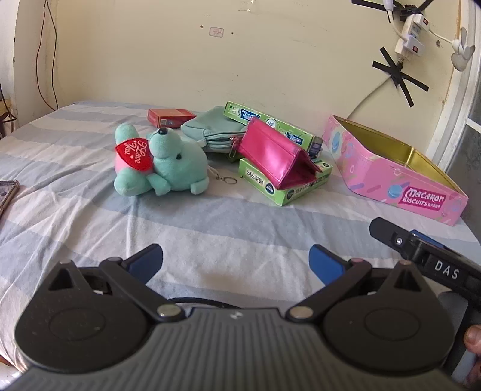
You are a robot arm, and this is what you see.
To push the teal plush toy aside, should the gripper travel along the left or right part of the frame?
left
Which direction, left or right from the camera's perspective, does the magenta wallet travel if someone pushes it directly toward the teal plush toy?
left
